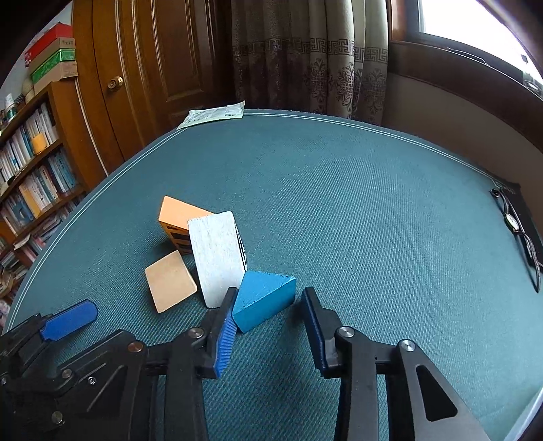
Is the spot at column 322, row 360 located more distant from the camera compared to the spot at column 238, row 315?
Answer: no
Is the spot at column 236, row 368 located more distant from the camera compared to the spot at column 265, row 186?
Answer: no
Is the spot at column 189, row 68 located more distant from the camera compared to the spot at column 429, row 187?
Answer: yes
How far apart, point to point, are the spot at column 265, row 186 and the spot at column 189, row 68 (cm)? Answer in a sentence.
Answer: Taking depth into account, the spot at column 265, row 186 and the spot at column 189, row 68 are 92.2 cm apart.
How far off is the spot at column 420, row 158 from whoever took this picture (cm)? Answer in a sentence.
Answer: The camera is separated from the spot at column 420, row 158 by 24.0 cm.
